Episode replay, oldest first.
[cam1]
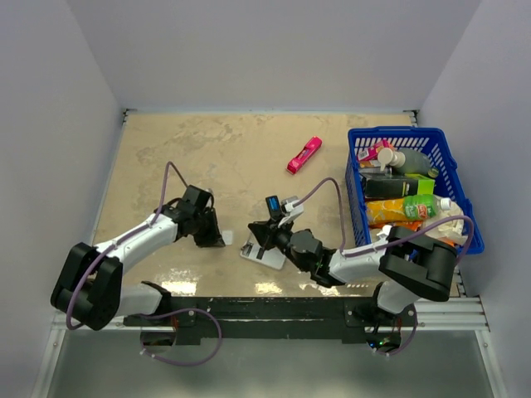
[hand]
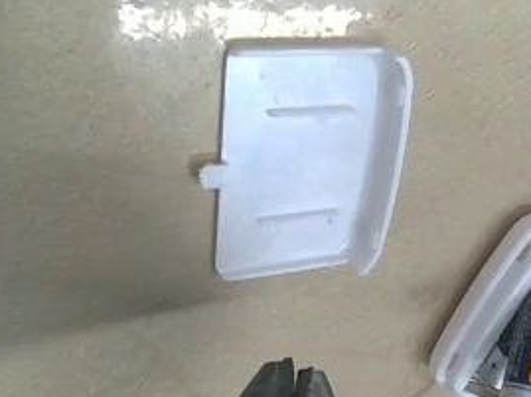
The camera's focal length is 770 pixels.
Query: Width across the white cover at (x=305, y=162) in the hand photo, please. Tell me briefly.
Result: Roughly 1.5 inches.
